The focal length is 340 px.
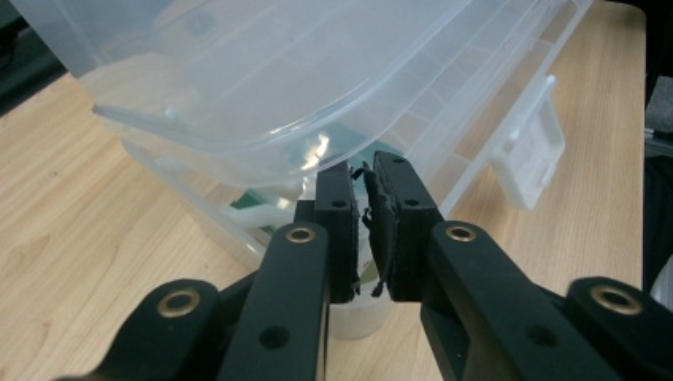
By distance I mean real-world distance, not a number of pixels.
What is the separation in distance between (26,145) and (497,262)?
440mm

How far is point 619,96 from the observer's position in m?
0.34

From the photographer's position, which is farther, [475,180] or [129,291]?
[475,180]

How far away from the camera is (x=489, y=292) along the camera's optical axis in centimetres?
5.7

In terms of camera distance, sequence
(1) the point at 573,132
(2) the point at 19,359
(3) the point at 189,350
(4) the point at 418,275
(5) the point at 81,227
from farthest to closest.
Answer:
(1) the point at 573,132 → (5) the point at 81,227 → (2) the point at 19,359 → (4) the point at 418,275 → (3) the point at 189,350

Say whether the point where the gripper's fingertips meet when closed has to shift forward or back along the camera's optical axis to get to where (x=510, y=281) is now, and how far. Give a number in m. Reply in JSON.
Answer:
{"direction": "back", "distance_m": 0.052}

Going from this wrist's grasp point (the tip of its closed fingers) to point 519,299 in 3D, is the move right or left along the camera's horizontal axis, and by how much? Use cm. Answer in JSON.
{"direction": "right", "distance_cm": 2.0}

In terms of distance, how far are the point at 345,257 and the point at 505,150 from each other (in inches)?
5.93

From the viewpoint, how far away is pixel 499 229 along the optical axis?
0.856 ft

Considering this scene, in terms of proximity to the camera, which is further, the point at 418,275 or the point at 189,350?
the point at 418,275

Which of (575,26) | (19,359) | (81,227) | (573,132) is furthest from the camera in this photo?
(575,26)

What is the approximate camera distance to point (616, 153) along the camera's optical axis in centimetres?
29.8

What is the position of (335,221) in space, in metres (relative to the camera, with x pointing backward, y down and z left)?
(-0.084, 0.008, 0.000)

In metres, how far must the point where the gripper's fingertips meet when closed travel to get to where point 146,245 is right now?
0.22

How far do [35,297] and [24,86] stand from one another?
69.05 inches

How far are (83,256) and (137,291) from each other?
0.197 feet

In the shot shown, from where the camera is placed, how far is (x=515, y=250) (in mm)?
250

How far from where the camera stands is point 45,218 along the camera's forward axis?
28.7 cm

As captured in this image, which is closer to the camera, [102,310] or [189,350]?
[189,350]

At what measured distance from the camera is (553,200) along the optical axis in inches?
10.76

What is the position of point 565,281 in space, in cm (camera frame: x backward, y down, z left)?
(-23.4, 6.3, -15.9)

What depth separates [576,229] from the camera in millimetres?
257

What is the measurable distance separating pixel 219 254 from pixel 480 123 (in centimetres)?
26.3

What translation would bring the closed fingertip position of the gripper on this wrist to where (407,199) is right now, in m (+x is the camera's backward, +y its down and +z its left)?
(0.028, -0.004, -0.007)

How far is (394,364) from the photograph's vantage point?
210 millimetres

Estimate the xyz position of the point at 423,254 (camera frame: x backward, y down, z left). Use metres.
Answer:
(-0.081, 0.015, -0.021)

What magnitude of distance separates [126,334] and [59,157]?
1.196ft
